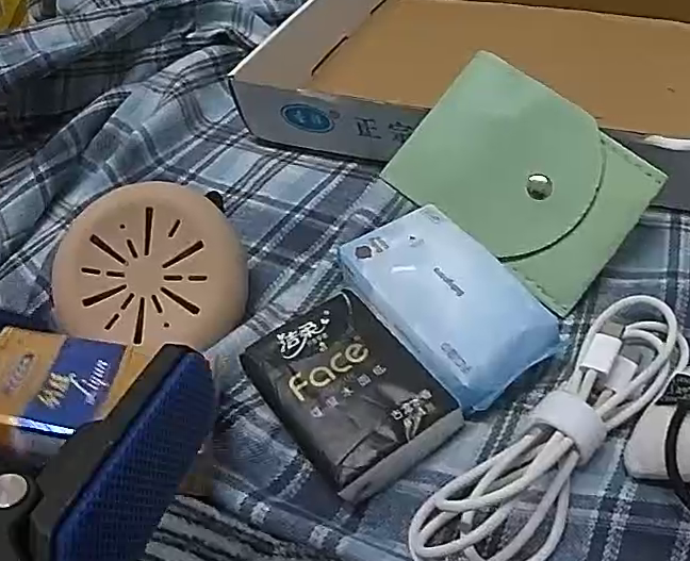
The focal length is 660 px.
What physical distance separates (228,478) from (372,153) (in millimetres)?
176

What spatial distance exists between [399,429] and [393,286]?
0.173ft

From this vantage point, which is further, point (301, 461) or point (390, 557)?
point (301, 461)

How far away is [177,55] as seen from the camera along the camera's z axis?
1.330 ft

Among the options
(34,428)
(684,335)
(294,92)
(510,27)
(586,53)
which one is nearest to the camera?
(34,428)

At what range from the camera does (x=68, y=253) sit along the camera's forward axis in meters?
0.25

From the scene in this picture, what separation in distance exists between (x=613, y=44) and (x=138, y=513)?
0.37 meters

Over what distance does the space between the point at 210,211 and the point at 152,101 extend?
6.18 inches

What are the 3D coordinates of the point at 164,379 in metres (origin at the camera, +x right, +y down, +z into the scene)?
(-0.030, 0.017, 0.105)

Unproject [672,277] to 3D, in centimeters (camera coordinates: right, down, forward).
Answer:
(12.6, 0.2, 23.2)

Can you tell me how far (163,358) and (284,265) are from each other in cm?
17.6

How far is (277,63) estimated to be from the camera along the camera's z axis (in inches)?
14.14

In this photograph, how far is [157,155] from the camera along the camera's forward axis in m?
0.36

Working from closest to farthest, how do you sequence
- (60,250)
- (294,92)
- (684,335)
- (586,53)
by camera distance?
(684,335) → (60,250) → (294,92) → (586,53)

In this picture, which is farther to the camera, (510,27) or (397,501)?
(510,27)

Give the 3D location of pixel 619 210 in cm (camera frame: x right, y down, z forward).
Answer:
(10.4, -2.5, 23.3)

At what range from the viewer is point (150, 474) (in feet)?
0.31

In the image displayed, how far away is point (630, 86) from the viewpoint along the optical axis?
319mm

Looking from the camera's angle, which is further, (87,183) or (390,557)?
(87,183)

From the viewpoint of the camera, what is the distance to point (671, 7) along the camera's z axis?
1.144 ft

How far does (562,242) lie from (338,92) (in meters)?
0.19

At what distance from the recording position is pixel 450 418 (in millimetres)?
201

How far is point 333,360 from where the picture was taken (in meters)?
0.22
